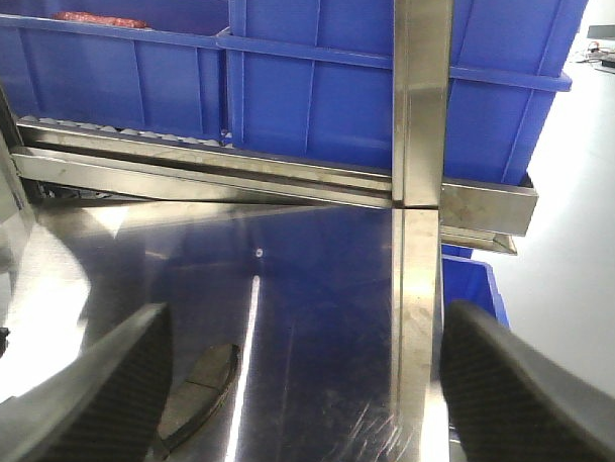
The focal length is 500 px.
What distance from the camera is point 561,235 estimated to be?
1994 mm

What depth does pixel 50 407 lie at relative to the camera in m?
0.076

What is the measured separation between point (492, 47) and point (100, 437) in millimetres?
665

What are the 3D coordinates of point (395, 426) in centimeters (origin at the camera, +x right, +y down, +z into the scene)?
(6.7, 14.9, 38.9)

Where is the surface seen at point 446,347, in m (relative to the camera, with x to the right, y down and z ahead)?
(0.033, 0.028, 0.122)

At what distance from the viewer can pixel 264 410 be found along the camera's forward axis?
0.408 metres

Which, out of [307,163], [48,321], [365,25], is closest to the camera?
[48,321]

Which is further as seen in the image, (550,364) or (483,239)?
(483,239)

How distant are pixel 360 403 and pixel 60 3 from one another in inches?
38.65

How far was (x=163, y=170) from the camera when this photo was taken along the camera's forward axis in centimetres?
73.3

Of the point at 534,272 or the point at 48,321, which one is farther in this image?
the point at 534,272

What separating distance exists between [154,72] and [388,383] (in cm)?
56.5

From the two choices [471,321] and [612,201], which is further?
[612,201]

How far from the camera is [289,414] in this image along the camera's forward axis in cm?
40.4

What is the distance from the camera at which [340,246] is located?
1.995 feet

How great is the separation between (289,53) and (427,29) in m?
0.197

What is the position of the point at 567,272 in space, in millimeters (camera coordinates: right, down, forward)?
(923, 147, 1799)

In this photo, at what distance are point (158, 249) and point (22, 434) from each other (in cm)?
60.5

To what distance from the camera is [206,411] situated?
409mm

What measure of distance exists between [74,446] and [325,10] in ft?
2.148

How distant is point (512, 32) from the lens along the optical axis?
24.27 inches

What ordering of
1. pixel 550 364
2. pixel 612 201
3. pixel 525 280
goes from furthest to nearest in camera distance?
pixel 612 201, pixel 525 280, pixel 550 364

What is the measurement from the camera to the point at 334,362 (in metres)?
0.448
